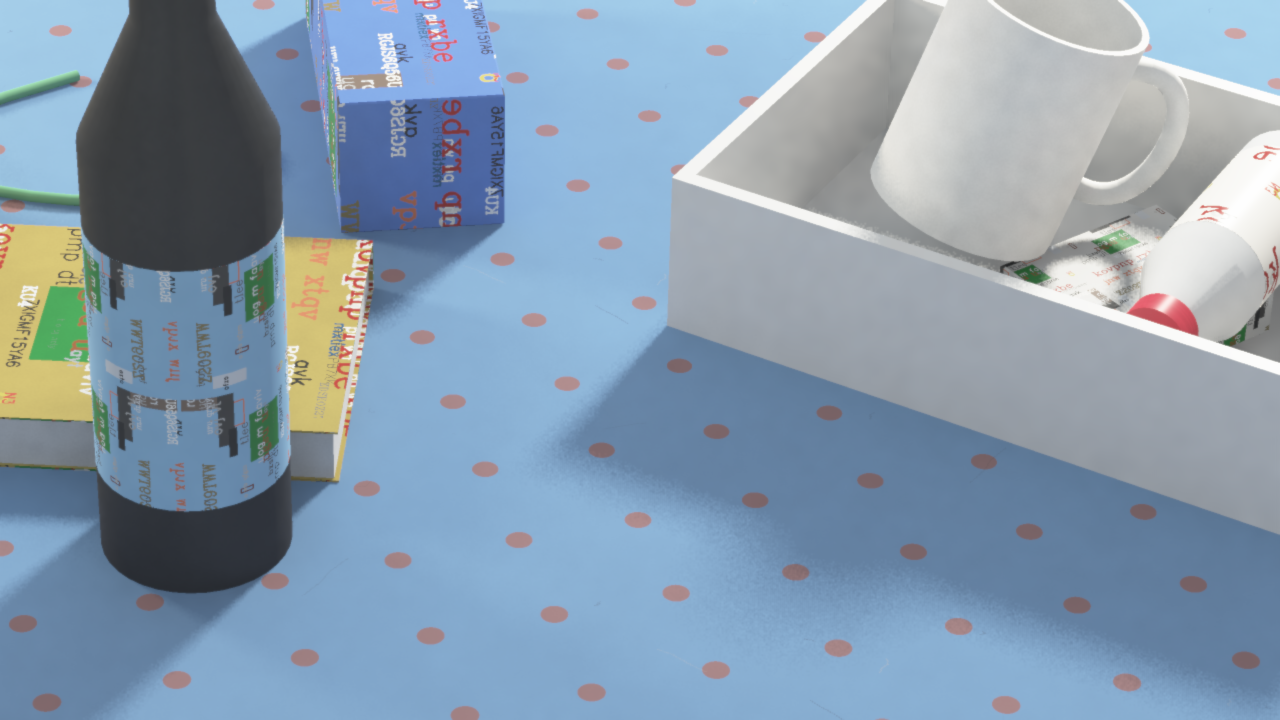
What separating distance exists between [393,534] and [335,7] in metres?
0.315

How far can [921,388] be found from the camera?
1.681m

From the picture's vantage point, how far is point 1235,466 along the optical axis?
5.306 feet

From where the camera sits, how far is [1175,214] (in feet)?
5.942

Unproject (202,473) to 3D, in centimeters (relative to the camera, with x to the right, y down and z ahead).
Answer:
(-16.7, 4.3, 154.1)

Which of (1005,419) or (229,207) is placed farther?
(1005,419)

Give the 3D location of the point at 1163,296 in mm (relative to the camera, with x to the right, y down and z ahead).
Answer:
(213, -26, 1641)

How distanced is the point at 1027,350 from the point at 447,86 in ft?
0.970

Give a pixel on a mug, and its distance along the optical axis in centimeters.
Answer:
[1019, 121], 168.0 centimeters

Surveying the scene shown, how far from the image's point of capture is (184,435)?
153.0cm

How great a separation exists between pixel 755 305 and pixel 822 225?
57 millimetres

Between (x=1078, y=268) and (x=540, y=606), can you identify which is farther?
(x=1078, y=268)

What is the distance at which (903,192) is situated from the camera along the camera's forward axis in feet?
5.623

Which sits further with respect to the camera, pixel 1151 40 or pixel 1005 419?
pixel 1151 40

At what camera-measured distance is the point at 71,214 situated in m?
1.797

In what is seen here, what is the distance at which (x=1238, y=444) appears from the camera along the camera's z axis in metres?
1.611

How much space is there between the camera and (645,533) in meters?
1.613

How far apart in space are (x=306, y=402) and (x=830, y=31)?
424 mm
